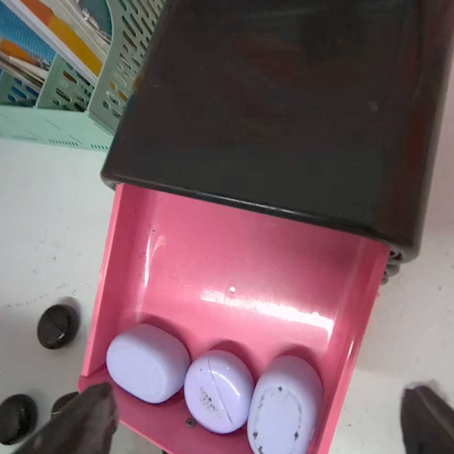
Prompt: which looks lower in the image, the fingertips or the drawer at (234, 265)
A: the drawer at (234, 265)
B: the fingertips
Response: B

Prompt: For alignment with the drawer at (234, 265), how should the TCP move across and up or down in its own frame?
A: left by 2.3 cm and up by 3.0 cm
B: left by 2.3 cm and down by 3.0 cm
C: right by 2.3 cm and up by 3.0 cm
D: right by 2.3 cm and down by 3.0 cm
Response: B

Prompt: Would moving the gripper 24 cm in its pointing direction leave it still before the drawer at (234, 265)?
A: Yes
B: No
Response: B

